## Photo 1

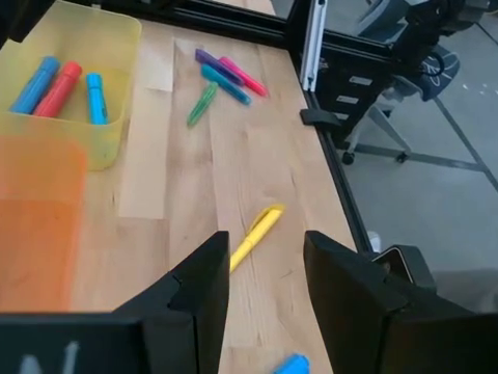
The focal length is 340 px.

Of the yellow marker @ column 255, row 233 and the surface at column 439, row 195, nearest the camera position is the yellow marker @ column 255, row 233.
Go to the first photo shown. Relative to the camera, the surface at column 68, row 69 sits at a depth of 36.6 centimetres.
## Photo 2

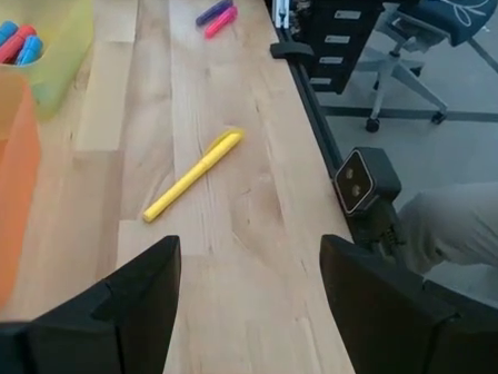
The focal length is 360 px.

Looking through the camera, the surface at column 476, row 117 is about 197.5 centimetres away.
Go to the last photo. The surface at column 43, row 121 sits 33.9 centimetres from the camera.
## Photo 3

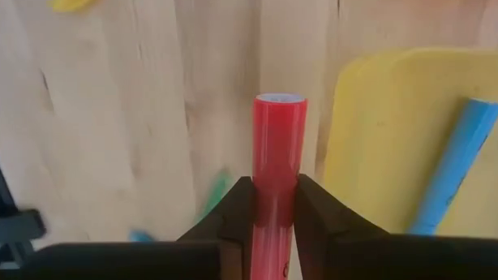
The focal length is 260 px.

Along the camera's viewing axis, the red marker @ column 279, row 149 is 8.9 centimetres out.
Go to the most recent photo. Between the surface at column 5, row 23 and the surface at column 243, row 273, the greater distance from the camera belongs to the surface at column 5, row 23.
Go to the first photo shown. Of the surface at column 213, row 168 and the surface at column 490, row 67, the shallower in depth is the surface at column 213, row 168.
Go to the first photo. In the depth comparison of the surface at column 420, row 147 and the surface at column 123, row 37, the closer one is the surface at column 123, row 37.
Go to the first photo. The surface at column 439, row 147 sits 222.1 centimetres from the camera.
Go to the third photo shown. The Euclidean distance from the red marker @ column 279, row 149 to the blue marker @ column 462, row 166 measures 16.2 centimetres.
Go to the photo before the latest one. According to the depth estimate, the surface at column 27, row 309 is 23.1 centimetres from the camera.
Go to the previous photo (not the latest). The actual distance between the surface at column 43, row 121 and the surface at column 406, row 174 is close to 153.6 centimetres.
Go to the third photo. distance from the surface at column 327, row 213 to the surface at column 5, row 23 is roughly 21.7 centimetres
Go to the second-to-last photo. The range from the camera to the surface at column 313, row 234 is 31.1 centimetres.
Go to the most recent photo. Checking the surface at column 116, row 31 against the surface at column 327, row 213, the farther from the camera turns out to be the surface at column 116, row 31.
